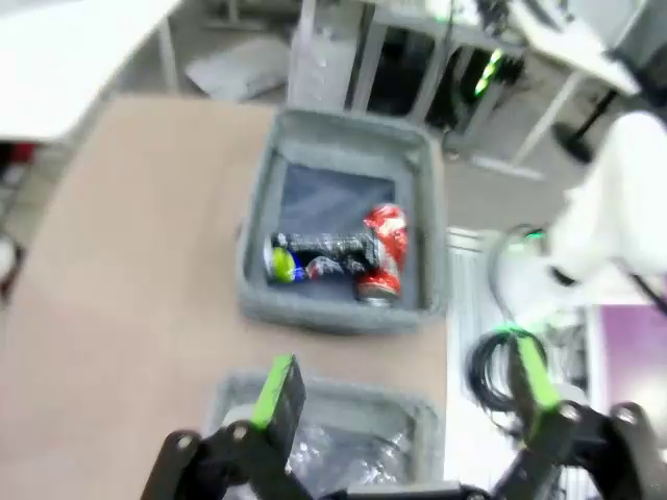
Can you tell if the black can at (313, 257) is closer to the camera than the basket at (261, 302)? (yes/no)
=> No.
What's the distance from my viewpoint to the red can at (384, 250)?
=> I'd estimate 43.3 cm.
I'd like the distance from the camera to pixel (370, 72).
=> I'd say 146.1 cm.
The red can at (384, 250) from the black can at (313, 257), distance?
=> Somewhere around 8.2 cm.
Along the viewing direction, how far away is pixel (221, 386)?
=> 30.9 cm.
